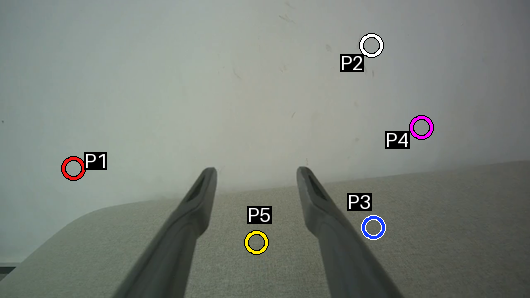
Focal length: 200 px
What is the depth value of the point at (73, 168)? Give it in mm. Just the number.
531
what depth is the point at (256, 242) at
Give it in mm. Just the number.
270
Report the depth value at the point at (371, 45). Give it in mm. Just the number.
423
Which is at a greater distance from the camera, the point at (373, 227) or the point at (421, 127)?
point at (421, 127)
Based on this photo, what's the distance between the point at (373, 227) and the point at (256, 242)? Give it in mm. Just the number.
156
